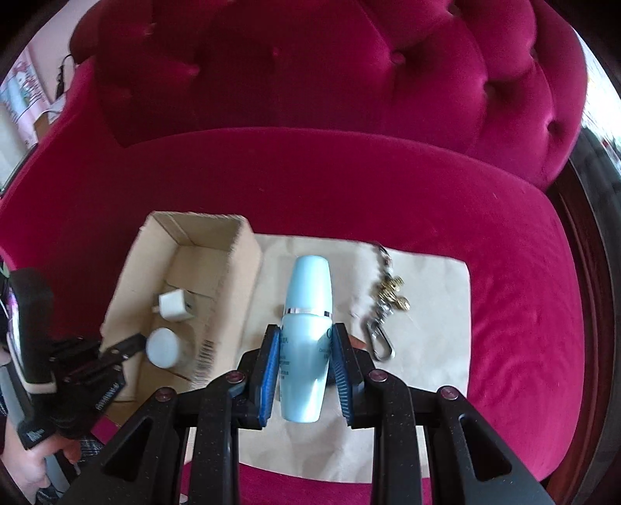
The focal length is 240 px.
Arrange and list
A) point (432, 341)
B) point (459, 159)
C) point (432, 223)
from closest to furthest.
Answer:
point (432, 341) < point (432, 223) < point (459, 159)

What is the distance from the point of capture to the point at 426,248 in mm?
252

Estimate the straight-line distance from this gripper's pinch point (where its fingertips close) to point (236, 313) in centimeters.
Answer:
8.9

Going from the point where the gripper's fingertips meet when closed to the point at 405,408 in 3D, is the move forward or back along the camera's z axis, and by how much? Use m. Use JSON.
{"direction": "back", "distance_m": 0.072}

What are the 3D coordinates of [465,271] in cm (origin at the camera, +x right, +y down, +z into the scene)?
(18.9, 0.3, 23.8)

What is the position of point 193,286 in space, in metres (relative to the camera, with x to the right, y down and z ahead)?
(-0.125, 0.019, 0.240)

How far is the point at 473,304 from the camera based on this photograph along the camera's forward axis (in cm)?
22.4

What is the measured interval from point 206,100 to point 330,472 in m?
0.577

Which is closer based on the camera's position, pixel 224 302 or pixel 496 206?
pixel 224 302

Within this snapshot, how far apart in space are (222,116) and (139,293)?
35.9 cm

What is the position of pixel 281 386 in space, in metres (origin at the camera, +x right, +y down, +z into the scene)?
(-0.013, 0.061, 0.114)

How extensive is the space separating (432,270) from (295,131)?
0.992 feet

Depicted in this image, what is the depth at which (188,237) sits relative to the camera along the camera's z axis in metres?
0.242

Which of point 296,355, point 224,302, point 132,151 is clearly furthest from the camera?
point 132,151

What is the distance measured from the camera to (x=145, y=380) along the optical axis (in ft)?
0.649

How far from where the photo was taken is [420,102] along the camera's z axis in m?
0.291

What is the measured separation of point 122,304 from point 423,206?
0.367m

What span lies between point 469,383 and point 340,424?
0.146 metres

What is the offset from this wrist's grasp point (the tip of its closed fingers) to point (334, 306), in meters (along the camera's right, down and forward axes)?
(0.026, 0.000, 0.103)

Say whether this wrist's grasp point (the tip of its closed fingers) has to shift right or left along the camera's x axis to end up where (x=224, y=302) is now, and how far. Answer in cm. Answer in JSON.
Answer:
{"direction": "left", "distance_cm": 6.5}

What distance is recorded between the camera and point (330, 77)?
0.941ft

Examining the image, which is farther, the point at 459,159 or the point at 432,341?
the point at 459,159

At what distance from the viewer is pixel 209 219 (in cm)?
19.8

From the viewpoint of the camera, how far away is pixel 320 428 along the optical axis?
18.4cm

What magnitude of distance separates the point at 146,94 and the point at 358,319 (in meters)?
0.581

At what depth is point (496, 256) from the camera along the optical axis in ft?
0.802

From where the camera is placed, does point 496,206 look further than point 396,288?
Yes
